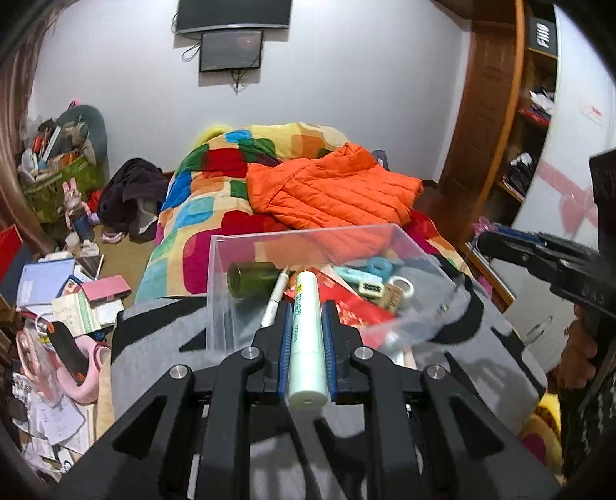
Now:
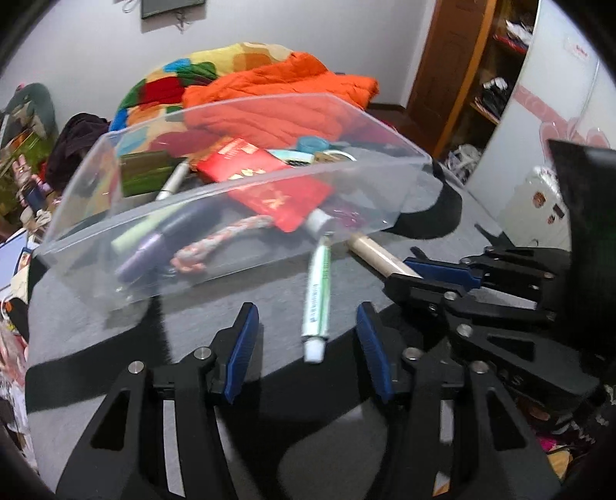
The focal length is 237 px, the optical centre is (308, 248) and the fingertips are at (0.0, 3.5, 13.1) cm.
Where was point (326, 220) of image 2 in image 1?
[397, 341]
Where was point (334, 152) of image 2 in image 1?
[397, 278]
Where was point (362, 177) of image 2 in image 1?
[424, 319]
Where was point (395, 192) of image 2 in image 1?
[439, 315]
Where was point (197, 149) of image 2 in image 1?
[290, 260]
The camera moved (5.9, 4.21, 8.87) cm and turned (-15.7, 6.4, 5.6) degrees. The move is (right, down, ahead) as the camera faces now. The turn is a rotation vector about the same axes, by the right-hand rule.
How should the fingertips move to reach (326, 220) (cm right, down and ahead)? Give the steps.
Match in image 1: (397, 341)
Lens distortion: too large to triangulate
Depth by eye ≈ 15.1 cm
Right of the camera = (x − centre x) × depth / focal length = (326 − 308) × 15.1 / 237 = 1.1 cm
Down from the camera = (y − centre y) × depth / focal length = (220 − 248) × 15.1 / 237 = -1.8 cm
Offset = (right, down, depth) − fingertips = (1.1, -1.8, 15.1) − (0.0, 3.5, 13.1) = (1.1, -5.3, 2.0) cm
Would closing now pinch that exact spot? no
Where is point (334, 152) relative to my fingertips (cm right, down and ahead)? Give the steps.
Match in image 1: (397, 278)
Lens distortion: too large to triangulate
Depth by eye ≈ 22.6 cm
Right of the camera ≈ 2.7 cm
Down from the camera ≈ -9.7 cm
Offset = (right, down, depth) − fingertips = (2.7, -9.7, 22.6) − (0.0, 3.5, 13.1) = (2.7, -13.2, 9.5) cm
Would closing now pinch that exact spot? no
